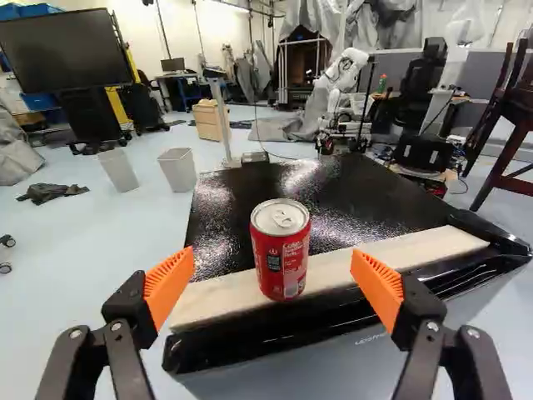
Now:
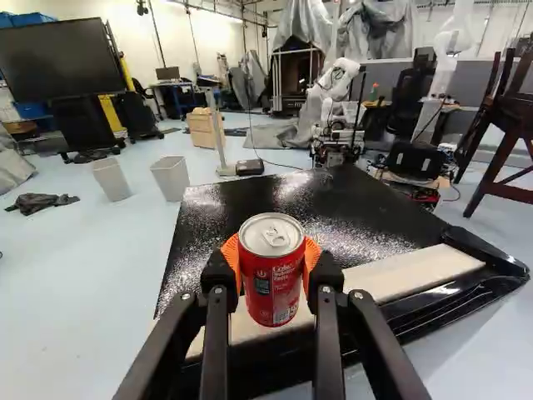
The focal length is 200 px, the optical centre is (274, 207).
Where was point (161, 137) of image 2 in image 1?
[167, 129]
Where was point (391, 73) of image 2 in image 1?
[400, 64]
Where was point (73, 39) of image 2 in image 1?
[80, 30]
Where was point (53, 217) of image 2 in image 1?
[65, 206]
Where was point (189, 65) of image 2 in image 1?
[194, 56]
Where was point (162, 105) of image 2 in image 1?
[168, 97]
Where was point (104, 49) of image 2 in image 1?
[111, 41]
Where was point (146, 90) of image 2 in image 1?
[151, 82]
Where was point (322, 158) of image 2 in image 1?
[328, 151]
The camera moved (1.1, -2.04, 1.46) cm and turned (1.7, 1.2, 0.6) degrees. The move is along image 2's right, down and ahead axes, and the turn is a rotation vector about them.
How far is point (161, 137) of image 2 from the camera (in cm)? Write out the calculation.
In image 1: (167, 129)
Lens distortion: small
Corrected for the turn = (167, 129) rotated by (-1.7, -1.2, -0.6) degrees = (162, 136)
Disparity in x = 162 - 161 = 1 px, too small to triangulate
Estimated depth ~ 446.5 cm
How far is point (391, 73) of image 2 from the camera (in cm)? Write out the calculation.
In image 1: (400, 64)
Lens distortion: small
Corrected for the turn = (400, 64) rotated by (-1.7, -1.2, -0.6) degrees = (390, 73)
Disparity in x = 390 - 391 = -1 px, too small to triangulate
Estimated depth ~ 273.2 cm
